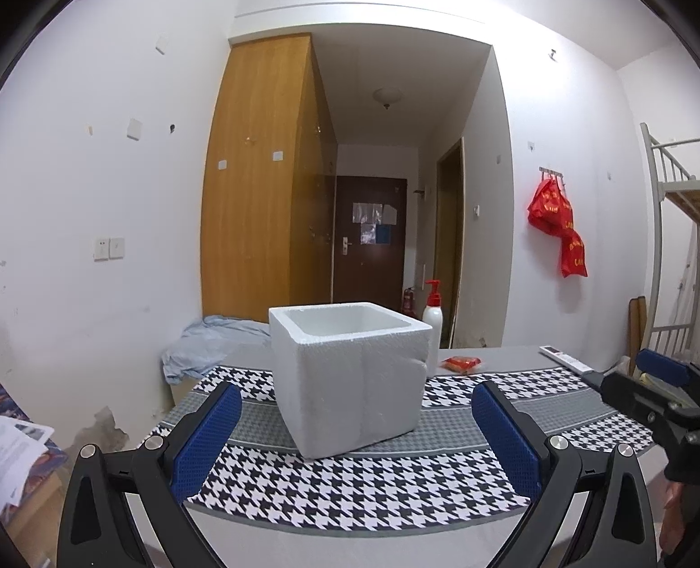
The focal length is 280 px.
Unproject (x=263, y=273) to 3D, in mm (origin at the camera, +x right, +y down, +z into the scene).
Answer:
(-505, -64, 1565)

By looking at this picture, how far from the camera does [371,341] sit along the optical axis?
30.3 centimetres

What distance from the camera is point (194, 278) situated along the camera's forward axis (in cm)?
150.4

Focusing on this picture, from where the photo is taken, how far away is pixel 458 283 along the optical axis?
2266mm

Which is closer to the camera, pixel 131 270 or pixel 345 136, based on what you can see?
pixel 131 270

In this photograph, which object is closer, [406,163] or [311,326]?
[311,326]

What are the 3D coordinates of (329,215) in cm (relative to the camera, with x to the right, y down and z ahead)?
(-26.5, -86.5, 342.6)

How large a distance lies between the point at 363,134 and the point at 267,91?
234.4 centimetres

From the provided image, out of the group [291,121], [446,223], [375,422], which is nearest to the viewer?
[375,422]

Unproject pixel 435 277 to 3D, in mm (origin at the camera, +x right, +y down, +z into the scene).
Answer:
(947, -81, 2987)

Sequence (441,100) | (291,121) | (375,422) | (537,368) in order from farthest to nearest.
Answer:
(441,100) > (291,121) > (537,368) > (375,422)

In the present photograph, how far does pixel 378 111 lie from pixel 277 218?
210.9cm

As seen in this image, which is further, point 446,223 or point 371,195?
point 371,195

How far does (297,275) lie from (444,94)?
219.9cm

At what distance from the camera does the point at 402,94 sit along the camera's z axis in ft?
7.436

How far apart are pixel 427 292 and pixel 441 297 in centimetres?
32.7

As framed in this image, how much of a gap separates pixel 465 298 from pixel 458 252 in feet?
1.982

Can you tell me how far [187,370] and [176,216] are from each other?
810mm

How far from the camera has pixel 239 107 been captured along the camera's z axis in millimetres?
1427

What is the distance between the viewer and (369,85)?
2151 mm

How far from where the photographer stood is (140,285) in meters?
1.012

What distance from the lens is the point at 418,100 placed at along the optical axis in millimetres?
2348

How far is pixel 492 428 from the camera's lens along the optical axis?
0.277 feet
